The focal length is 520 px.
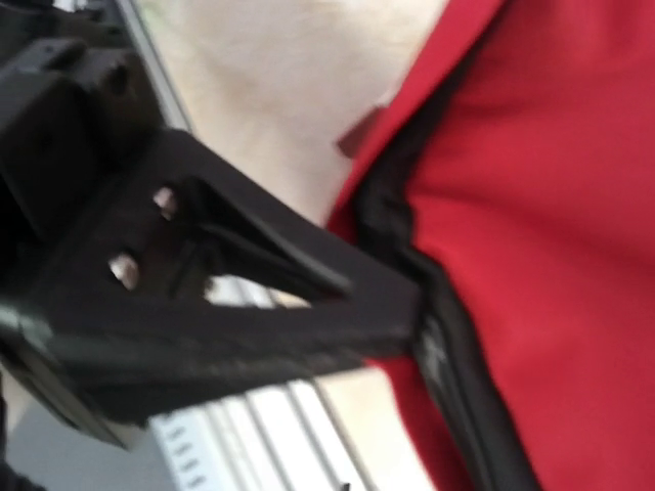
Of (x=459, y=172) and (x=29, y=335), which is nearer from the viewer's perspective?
(x=29, y=335)

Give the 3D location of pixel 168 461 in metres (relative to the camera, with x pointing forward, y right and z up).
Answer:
(0.316, -0.100, -0.140)

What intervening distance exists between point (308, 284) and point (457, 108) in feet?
0.279

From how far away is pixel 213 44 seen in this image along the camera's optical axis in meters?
0.331

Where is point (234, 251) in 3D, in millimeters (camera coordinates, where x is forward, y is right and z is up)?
(139, -23, -1)

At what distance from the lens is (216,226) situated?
13.8 cm

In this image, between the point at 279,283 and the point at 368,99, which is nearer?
the point at 279,283

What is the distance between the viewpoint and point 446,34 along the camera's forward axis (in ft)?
0.531

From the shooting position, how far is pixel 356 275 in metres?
0.115

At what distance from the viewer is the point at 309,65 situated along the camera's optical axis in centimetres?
27.8

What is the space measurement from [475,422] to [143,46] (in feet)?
1.248

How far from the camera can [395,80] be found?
0.799 feet

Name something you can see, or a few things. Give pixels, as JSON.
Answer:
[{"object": "bag", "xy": [553, 153]}]

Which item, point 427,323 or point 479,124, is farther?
point 479,124

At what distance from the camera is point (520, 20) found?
6.79 inches

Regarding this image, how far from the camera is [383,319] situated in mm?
108

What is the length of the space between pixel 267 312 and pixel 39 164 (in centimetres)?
5.6

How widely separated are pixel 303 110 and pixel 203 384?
0.195 meters
